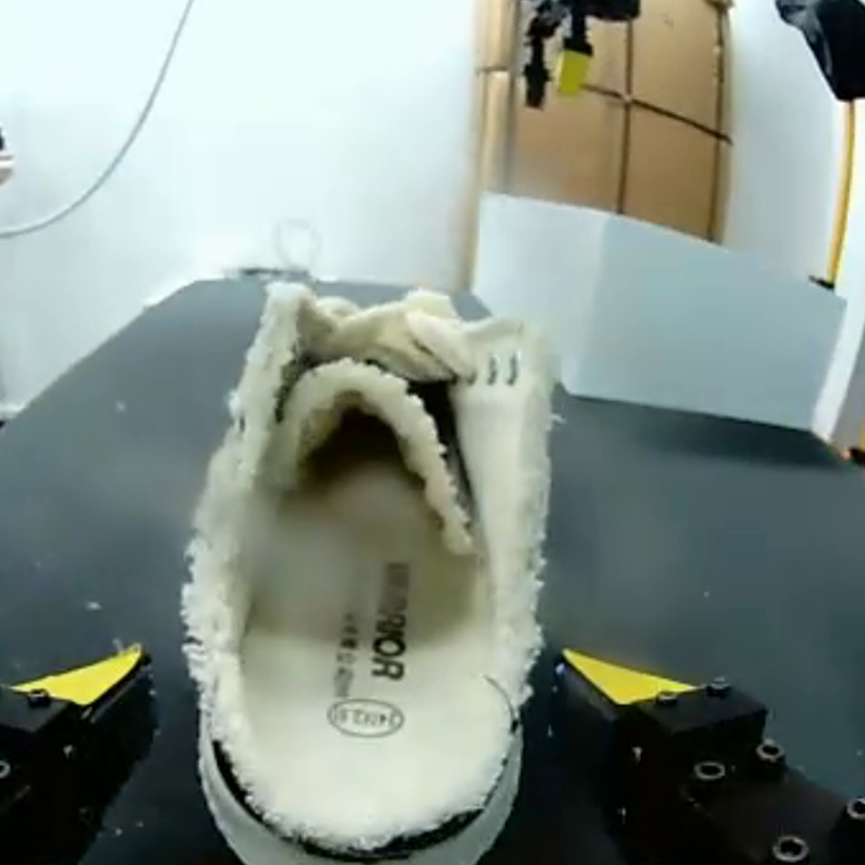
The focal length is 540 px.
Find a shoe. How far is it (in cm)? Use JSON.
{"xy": [338, 651], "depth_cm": 13.3}
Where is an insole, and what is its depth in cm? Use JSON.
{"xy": [376, 710], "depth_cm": 11.7}
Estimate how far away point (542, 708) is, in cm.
14.7
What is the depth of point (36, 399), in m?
0.32
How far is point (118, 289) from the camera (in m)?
1.50
